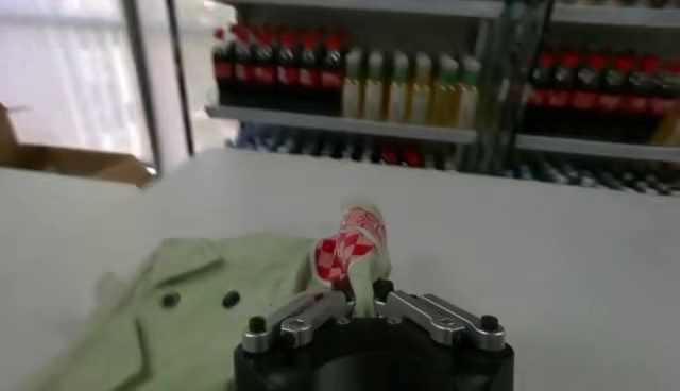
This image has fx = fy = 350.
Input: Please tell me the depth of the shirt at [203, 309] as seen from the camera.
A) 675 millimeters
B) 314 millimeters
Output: B
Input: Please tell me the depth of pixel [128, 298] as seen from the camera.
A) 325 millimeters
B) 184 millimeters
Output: A
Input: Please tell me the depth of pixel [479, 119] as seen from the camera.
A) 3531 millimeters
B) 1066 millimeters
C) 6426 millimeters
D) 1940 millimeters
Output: B
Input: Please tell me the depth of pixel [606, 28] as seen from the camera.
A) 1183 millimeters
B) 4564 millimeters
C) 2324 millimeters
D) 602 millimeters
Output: A
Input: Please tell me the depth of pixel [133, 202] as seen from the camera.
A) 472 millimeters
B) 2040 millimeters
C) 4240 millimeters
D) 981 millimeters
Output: A
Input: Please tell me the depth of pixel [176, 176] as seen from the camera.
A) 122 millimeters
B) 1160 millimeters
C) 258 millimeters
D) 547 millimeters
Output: D
